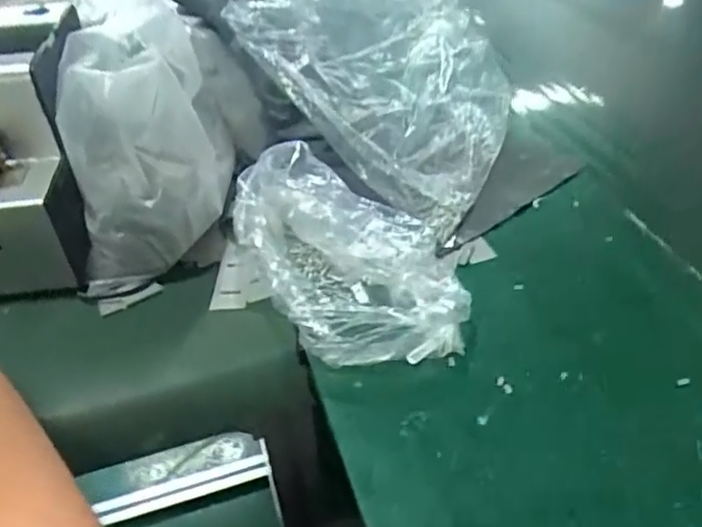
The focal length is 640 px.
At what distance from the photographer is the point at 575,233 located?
498 mm

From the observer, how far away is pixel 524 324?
42.8 centimetres

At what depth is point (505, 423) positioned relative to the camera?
1.227 ft

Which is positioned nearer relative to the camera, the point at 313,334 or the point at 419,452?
the point at 419,452

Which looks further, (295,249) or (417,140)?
(417,140)

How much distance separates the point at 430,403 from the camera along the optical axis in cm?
38.3

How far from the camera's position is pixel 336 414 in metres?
0.382

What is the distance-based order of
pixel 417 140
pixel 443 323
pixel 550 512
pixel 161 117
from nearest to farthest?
pixel 550 512 → pixel 443 323 → pixel 161 117 → pixel 417 140

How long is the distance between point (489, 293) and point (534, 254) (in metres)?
0.062

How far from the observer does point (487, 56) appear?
0.589m

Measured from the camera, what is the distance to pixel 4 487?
0.272 metres

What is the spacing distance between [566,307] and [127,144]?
12.71 inches

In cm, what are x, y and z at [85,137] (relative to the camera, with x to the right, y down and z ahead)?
(-17.8, -8.4, 42.7)

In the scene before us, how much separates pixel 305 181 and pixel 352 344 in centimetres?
12.6

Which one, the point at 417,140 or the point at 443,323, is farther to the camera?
the point at 417,140

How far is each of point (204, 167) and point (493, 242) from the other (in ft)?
0.745

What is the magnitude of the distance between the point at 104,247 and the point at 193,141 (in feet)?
0.328

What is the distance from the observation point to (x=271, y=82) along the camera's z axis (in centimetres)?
57.4

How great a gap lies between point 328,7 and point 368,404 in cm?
35.2

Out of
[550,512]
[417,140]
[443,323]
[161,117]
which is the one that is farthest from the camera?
[417,140]

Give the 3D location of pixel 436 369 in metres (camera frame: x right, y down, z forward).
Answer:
(0.055, 0.067, 0.404)

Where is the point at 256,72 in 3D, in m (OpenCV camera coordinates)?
(-0.085, -0.173, 0.576)

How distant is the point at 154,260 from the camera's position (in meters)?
0.456
